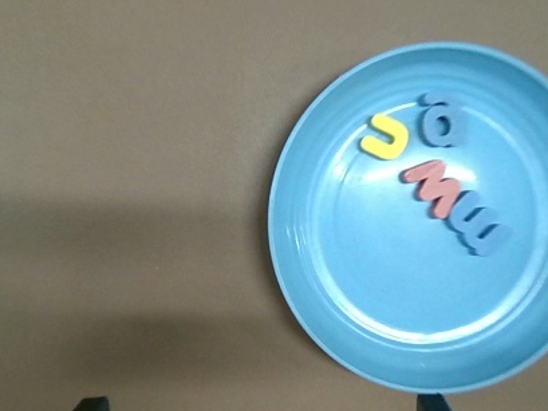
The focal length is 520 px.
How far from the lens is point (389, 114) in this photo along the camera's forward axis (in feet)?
0.985

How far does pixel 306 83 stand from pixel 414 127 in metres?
0.069

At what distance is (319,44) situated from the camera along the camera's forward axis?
30.3cm

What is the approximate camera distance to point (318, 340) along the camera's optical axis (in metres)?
0.282

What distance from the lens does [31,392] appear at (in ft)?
0.989

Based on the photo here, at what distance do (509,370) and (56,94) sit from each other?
300 mm

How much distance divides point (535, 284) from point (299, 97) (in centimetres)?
18.1

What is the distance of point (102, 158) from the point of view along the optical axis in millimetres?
299

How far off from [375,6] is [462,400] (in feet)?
0.808

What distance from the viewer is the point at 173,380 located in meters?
0.305

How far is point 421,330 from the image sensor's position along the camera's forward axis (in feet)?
0.996

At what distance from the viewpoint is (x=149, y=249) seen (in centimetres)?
30.2

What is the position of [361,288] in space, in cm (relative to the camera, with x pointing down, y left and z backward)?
(4.9, -5.1, -30.2)

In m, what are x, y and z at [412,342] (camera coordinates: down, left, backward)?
(0.081, -0.082, -0.301)

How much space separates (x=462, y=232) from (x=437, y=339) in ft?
0.215

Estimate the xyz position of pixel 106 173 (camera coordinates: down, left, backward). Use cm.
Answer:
(-1.8, 9.5, -29.9)

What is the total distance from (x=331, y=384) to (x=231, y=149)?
153 millimetres

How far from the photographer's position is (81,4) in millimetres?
295
